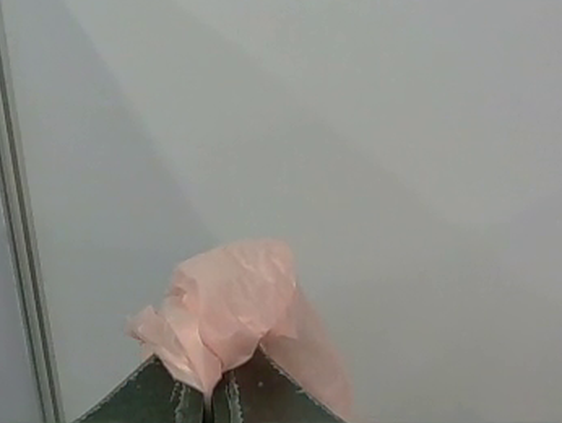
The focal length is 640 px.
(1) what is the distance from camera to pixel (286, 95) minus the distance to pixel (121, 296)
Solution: Close to -218mm.
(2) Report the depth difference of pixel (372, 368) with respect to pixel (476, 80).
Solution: 125mm farther.
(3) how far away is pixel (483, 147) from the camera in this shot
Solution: Approximately 552mm.
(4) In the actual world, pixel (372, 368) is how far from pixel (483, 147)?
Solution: It's about 255mm.
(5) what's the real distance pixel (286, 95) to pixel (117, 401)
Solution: Approximately 575mm.
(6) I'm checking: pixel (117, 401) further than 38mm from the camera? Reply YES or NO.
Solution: YES.
